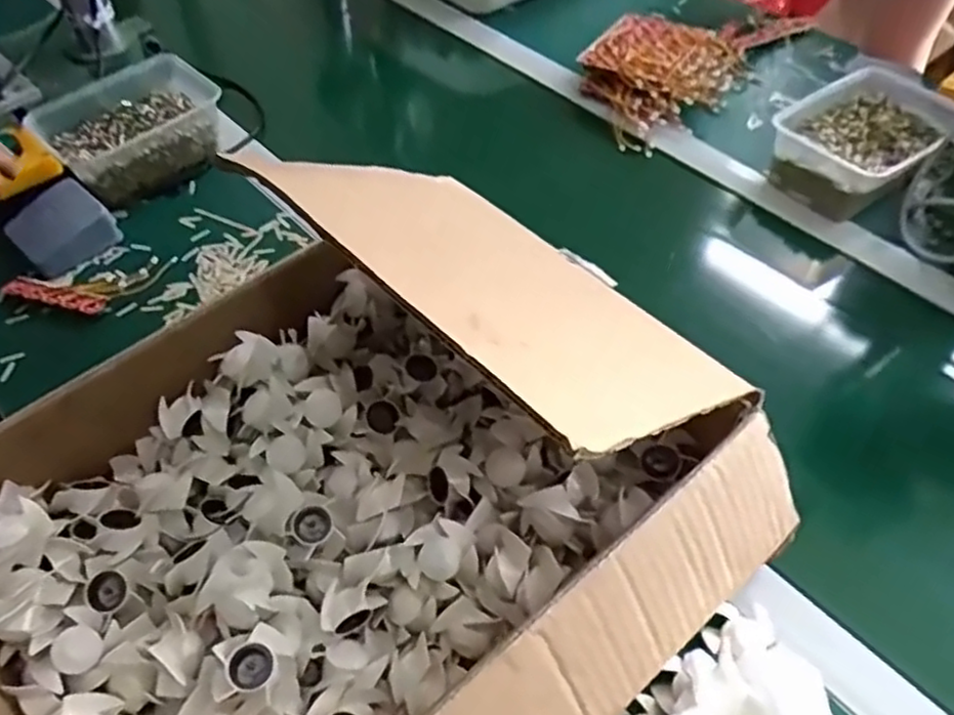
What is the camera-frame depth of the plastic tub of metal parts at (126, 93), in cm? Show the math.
Opposite edges: (62, 160), (221, 90)
Physical span parallel to the image plane ≈ 17.2 cm
Apparent span = √((221 − 62)² + (160 − 90)²) = 174 px
Focal length ≈ 700 px
Depth = focal length × physical span / apparent span = 700 × 17.2 / 174 = 69.2 cm
